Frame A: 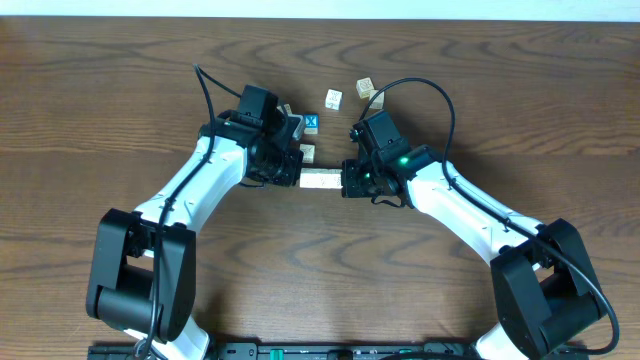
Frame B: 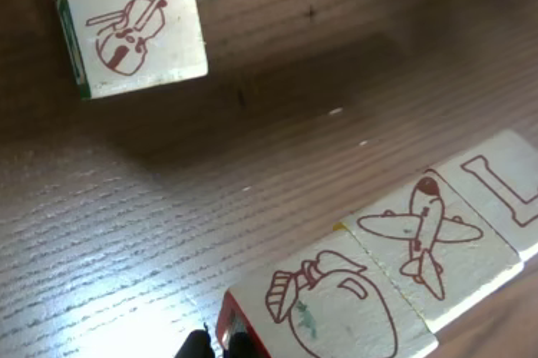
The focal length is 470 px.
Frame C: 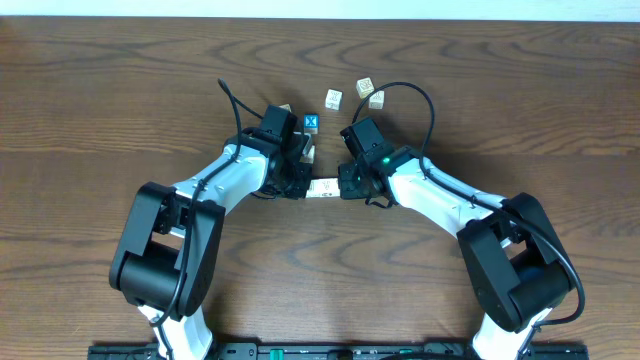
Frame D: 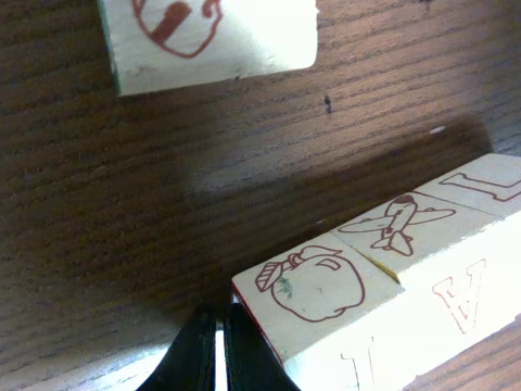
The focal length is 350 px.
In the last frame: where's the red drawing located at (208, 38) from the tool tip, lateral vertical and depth Left: 1 mm / up: 70 mm / back: 17 mm
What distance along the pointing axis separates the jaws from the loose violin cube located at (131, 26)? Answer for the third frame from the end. 45 mm
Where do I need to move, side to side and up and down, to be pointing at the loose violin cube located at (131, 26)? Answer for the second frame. Left: 20 mm / up: 59 mm
